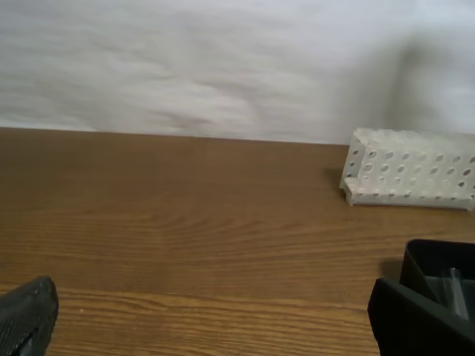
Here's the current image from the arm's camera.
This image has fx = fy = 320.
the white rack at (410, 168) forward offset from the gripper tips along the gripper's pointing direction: 0.34 m
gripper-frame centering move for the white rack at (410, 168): 0.25 m right and 0.11 m down
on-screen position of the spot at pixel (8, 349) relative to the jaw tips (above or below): below
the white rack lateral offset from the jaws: 0.25 m right
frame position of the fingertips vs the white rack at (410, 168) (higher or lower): lower
